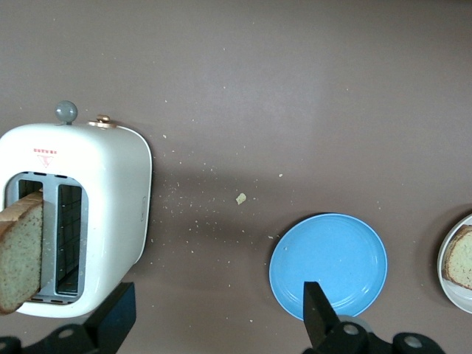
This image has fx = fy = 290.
forward distance from the gripper tips along the gripper's axis to the toaster near (91,169):
0.142 metres.
the toasted slice near (20,219) ahead of fingertips along the approach axis:
0.114 metres.
the toasted slice near (20,219) offset left or right of the gripper:
Left 0.203 metres.
the toaster near (91,169) alignment move from the gripper's centerline:
Left 0.146 metres, up 0.061 metres.
end effector to the plate near (333,250) axial:
0.318 metres.
the plate near (333,250) L/R of the gripper:
Right.
Vertical TCP aim correction toward the toasted slice near (20,219) (wrist cam):
Up.
